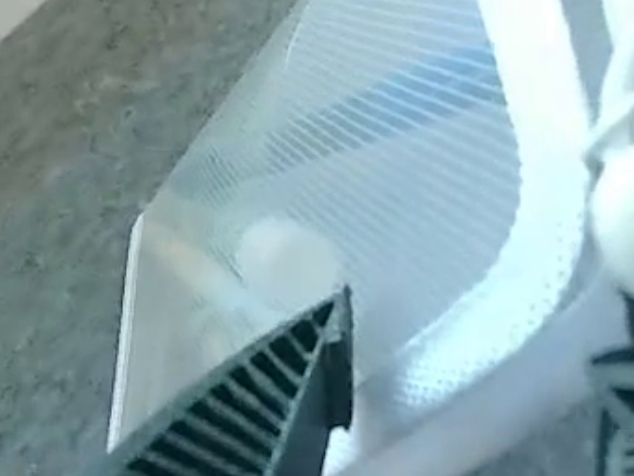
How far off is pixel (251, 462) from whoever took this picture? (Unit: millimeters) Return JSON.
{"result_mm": 99}

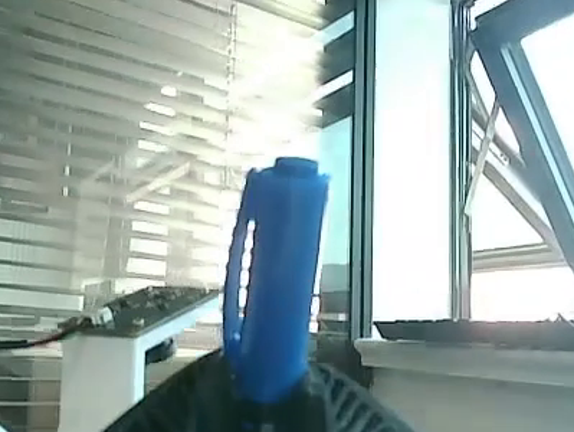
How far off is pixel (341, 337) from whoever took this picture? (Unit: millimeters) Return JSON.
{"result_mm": 850}

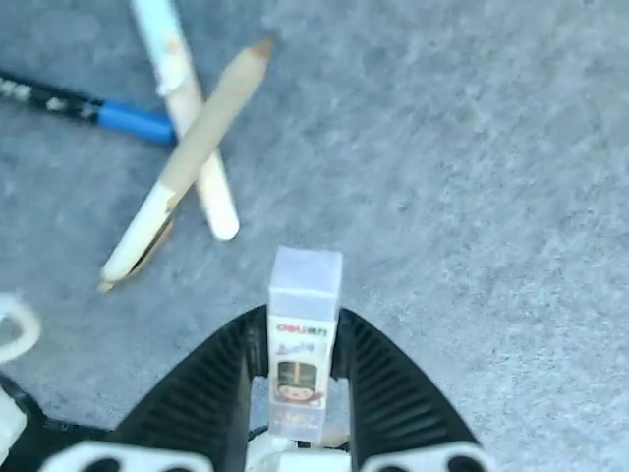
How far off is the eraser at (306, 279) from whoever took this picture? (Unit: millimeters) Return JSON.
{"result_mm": 105}

